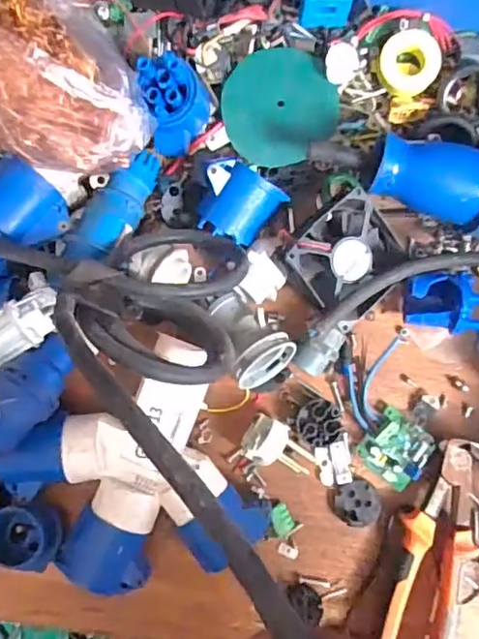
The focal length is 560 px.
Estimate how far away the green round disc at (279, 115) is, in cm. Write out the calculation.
Edge pixels: (219, 107), (340, 107)
Real size ≈ 9.7 cm
Size in the image = 340 - 219 = 121 px
Distance from the camera = focal length × real size / size in the image = 560 × 9.7 / 121 = 44.9 cm
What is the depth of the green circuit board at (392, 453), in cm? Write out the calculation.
Edge pixels: (364, 436), (419, 478)
Real size ≈ 5.5 cm
Size in the image = √((419 - 364)² + (478 - 436)²) = 69 px
Distance from the camera = focal length × real size / size in the image = 560 × 5.5 / 69 = 44.6 cm
